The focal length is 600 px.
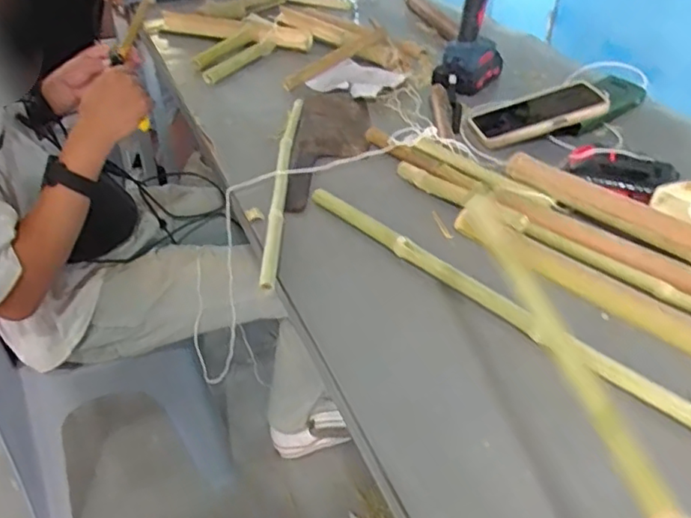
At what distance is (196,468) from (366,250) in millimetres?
806

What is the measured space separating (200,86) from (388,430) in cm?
66.2

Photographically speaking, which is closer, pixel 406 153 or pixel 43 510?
pixel 406 153

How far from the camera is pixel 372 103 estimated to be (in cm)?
86.7

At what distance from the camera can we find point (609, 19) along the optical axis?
1463mm

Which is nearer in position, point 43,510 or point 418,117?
point 418,117

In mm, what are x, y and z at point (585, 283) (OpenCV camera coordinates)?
(221, 22, 559)

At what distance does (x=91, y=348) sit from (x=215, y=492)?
0.457 meters

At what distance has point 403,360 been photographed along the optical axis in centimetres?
50.1

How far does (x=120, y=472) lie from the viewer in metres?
1.254

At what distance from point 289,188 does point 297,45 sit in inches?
17.11

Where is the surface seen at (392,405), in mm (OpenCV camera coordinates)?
(37, 117, 478)

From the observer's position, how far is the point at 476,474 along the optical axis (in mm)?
429

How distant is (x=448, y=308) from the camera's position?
0.529 meters

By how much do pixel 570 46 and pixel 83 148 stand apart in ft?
4.180

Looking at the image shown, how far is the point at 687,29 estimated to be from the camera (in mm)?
1328

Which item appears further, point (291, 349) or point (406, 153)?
point (291, 349)

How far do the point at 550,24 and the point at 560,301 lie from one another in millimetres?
1266

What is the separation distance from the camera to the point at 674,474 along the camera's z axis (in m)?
0.408

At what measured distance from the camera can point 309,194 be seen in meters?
0.675

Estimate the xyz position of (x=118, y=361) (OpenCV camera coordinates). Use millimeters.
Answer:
(-387, 176, 1002)

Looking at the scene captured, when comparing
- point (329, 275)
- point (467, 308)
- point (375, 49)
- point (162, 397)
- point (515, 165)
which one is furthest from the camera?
point (162, 397)

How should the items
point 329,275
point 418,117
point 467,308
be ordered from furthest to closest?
point 418,117 → point 329,275 → point 467,308
